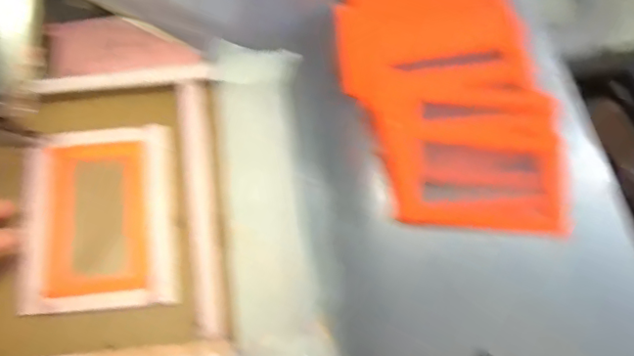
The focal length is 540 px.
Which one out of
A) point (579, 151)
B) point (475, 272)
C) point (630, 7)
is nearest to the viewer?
point (475, 272)

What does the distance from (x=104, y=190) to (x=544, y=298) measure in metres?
0.274

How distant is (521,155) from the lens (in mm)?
374

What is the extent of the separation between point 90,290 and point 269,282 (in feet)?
0.356

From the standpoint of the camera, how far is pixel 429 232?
0.354 metres

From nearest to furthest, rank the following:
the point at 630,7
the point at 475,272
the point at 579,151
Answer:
1. the point at 475,272
2. the point at 579,151
3. the point at 630,7

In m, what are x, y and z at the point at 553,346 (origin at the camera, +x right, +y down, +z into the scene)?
(0.130, 0.096, 0.334)

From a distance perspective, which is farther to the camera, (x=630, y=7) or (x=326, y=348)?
(x=630, y=7)

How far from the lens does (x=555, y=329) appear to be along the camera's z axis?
13.25 inches

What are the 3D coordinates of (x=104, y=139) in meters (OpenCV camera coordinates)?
(-0.144, -0.026, 0.350)

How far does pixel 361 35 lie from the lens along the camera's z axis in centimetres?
41.0

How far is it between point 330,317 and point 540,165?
0.163 metres

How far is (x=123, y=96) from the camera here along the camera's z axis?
356mm

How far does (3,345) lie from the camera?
28.2cm

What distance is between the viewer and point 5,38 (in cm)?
19.9

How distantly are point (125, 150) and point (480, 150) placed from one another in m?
0.231

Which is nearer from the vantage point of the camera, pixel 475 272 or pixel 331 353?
pixel 331 353

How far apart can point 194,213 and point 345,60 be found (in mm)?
158

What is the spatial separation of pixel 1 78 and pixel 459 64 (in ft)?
0.967

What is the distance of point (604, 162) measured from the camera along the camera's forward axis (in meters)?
0.388

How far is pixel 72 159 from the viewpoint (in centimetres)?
34.1

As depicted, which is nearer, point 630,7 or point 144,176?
point 144,176

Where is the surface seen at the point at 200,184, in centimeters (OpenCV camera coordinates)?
(-7.5, 0.4, 33.9)
